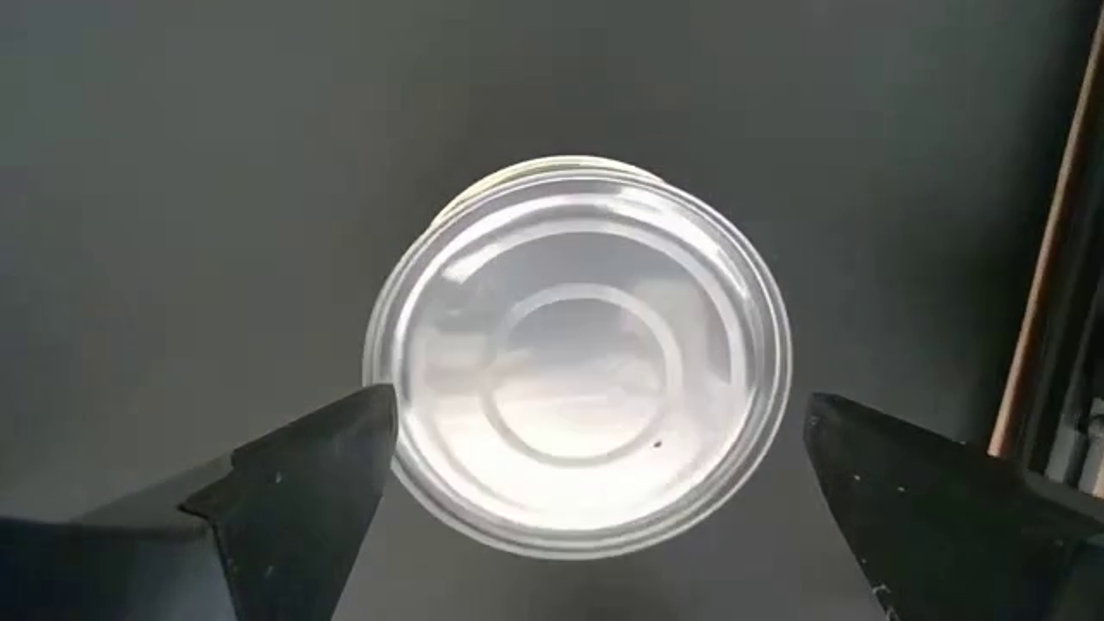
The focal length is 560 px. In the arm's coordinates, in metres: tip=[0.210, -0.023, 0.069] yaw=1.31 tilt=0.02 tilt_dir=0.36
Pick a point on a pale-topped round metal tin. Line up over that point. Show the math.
Pale-topped round metal tin: pixel (577, 344)
Going straight down, the gripper lands at: (600, 395)
Offset right in the image ≈ -0.005 m
Offset up in the image ≈ 0.011 m
Image right, in the arm's axes = (cos(yaw), sin(yaw)) = (cos(1.31), sin(1.31)) = (0.258, 0.966)
Image up, in the arm's axes = (-sin(yaw), cos(yaw)) = (-0.966, 0.258)
Move = offset right · image right + offset up · image up = -0.005 · (0.258, 0.966) + 0.011 · (-0.966, 0.258) = (-0.012, -0.002) m
New position = tip + move = (0.210, -0.023) + (-0.012, -0.002) = (0.198, -0.025) m
Length of the move = √((-0.012)² + (-0.002)²) = 0.012 m
Lined up already (within 0.02 m)? 0.012 < 0.02, so yes
